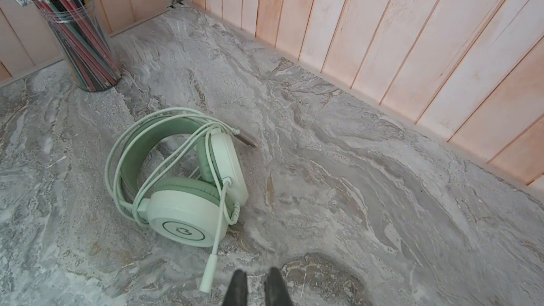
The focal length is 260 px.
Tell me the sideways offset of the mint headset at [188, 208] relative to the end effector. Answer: 69 millimetres to the left
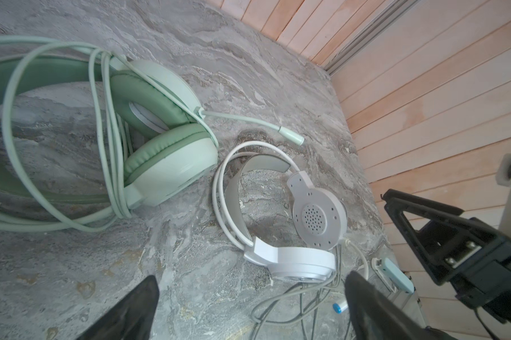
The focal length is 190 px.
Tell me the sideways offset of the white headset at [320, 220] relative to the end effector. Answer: 116 millimetres to the right
